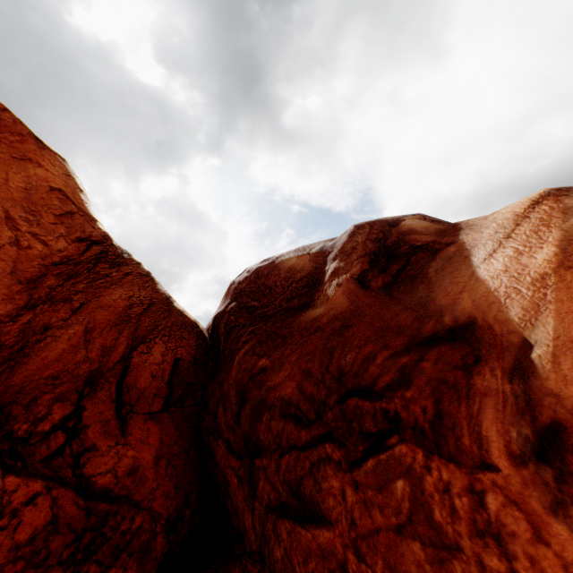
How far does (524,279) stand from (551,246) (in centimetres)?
63

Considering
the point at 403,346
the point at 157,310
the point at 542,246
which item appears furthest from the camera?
the point at 157,310

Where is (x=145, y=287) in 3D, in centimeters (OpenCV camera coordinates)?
(-569, 5, 1155)

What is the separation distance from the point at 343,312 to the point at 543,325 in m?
4.17

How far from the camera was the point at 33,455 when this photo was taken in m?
6.38

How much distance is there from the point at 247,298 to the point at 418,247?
290 inches

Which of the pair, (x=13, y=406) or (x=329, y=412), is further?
(x=13, y=406)

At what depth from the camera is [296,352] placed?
809 centimetres

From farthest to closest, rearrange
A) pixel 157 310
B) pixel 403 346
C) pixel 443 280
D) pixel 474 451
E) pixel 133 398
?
pixel 157 310 > pixel 133 398 > pixel 443 280 > pixel 403 346 > pixel 474 451

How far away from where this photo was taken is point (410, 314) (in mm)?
6859

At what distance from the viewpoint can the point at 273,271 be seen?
40.9ft

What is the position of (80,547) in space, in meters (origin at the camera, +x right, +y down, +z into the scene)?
(-4.64, 5.86, 6.44)

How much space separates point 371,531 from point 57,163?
14174mm

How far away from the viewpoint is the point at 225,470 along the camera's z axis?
8.91 meters

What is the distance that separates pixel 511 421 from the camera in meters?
4.04

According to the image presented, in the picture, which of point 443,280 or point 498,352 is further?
point 443,280

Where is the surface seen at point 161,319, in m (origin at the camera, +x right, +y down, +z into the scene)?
(-4.92, 1.29, 11.30)

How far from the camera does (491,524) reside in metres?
3.78

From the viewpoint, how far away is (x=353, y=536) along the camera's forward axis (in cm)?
508

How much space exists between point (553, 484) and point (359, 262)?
600 centimetres

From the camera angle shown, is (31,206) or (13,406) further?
(31,206)

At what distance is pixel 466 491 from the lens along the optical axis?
13.5 feet

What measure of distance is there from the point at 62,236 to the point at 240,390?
7833 mm
